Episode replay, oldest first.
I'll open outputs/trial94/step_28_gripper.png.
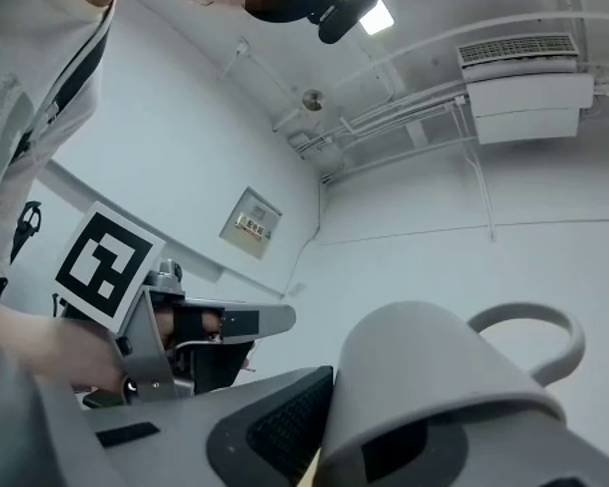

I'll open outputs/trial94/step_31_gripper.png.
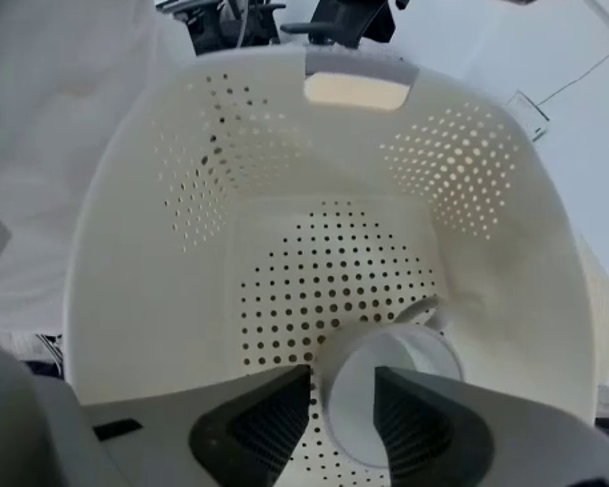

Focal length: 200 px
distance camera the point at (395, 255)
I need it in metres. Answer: 0.20
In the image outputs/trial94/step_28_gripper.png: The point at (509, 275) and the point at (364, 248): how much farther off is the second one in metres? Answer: 0.93
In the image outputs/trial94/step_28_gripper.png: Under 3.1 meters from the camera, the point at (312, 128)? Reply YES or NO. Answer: YES
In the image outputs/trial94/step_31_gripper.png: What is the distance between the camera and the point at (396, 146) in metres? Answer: 0.17
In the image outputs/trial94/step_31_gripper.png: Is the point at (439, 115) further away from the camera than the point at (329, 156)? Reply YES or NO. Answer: NO
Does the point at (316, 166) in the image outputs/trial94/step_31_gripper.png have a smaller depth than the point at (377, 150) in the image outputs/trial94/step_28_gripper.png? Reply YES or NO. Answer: YES
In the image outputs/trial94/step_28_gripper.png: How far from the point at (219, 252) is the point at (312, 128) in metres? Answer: 1.56
